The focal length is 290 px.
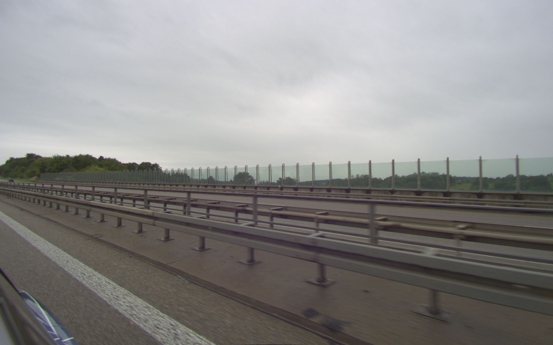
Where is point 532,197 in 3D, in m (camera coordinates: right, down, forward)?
(16.48, 1.59, 18.20)

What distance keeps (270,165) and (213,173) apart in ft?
34.9

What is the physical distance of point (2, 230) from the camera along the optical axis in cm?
822

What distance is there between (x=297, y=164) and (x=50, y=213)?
2272cm

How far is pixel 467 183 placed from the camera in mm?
20604

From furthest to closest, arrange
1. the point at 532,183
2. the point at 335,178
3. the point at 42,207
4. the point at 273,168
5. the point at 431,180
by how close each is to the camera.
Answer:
the point at 273,168, the point at 335,178, the point at 431,180, the point at 532,183, the point at 42,207

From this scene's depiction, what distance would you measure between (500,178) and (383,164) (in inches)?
314

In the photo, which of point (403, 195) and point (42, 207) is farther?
point (403, 195)

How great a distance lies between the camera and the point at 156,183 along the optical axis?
169 ft

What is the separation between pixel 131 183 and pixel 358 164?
1924 inches

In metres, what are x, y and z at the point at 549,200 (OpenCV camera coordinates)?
(17.06, 1.74, 17.69)

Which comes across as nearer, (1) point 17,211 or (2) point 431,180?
(1) point 17,211

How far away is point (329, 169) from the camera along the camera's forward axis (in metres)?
28.1

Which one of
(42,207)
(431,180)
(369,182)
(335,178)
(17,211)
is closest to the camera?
(17,211)

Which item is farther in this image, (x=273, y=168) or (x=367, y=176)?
(x=273, y=168)

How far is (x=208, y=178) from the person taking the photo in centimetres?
4156

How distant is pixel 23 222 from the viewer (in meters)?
9.54

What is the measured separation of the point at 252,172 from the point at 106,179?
4911cm

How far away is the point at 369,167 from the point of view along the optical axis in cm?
2541

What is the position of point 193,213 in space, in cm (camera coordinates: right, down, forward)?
(-351, 182, 1291)

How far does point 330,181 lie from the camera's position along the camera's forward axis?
28.0 metres

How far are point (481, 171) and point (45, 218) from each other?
81.0 feet

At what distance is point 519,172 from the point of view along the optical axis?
18732 millimetres
